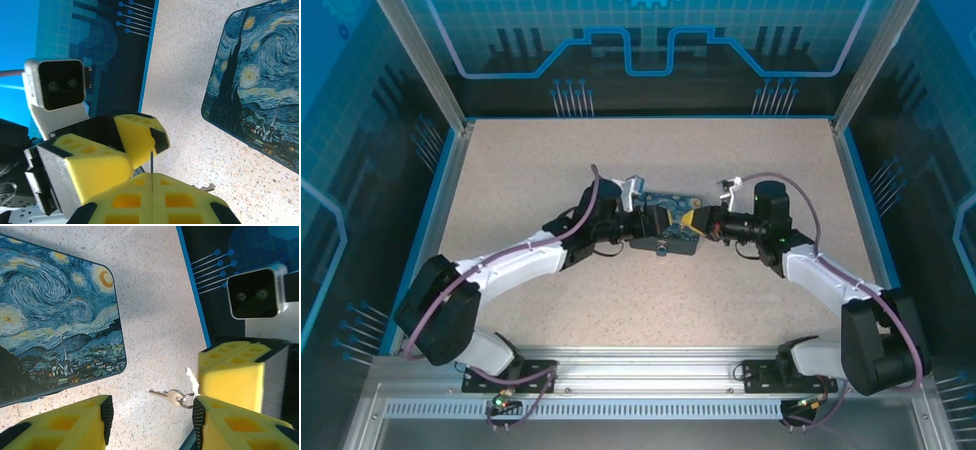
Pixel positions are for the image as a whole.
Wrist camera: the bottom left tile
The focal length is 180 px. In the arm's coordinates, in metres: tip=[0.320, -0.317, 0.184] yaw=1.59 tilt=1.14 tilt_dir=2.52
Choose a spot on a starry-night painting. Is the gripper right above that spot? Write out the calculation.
Starry-night painting: pixel (51, 314)
Going straight down, the gripper lands at: (27, 401)
Offset right in the picture ≈ -0.022 m (measured parallel to the ground, though from here the point appears right of the landing spot)
Offset up in the picture ≈ 0.071 m
Picture right, in the arm's axes = (cos(yaw), sin(yaw)) = (cos(1.59), sin(1.59)) = (-0.019, 1.000)
Picture up, in the arm's axes = (-sin(yaw), cos(yaw)) = (-1.000, -0.019)
Move = offset right * picture right + offset up * picture up = -0.022 * (-0.019, 1.000) + 0.071 * (-1.000, -0.019) = (-0.071, -0.023) m
New position = tip + move = (0.320, -0.317) + (-0.071, -0.023) = (0.249, -0.340) m
Length of the move = sqrt((-0.071)^2 + (-0.023)^2) = 0.075 m
Lined up (within 0.02 m)? 0.075 >= 0.02, so no
